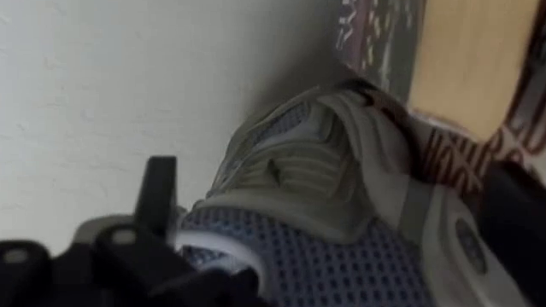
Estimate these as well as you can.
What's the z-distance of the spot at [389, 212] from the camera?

0.211 meters

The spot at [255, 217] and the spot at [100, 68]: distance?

0.231 meters

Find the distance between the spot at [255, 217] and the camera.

0.212 meters

